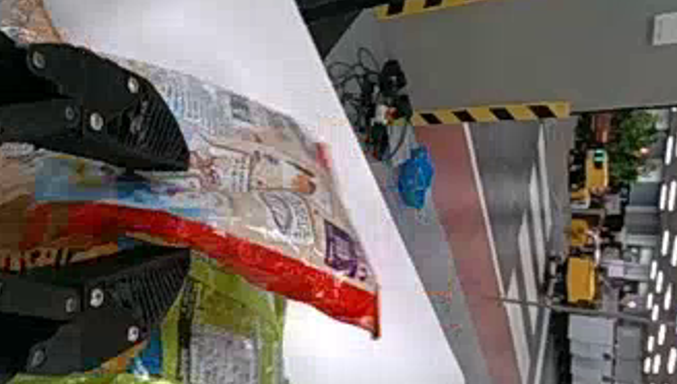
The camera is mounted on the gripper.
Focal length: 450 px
The camera's distance to point (564, 281) comes out to 8.35 m.
Measured from the camera, point (207, 29) is 0.37 m away.
Comparing how far point (663, 341) and point (519, 219) are from the camera, the nearer is point (519, 219).
Out of point (236, 85) and point (387, 318), closest to the camera is point (236, 85).
From the lens, point (494, 333) is about 4.85 m away.
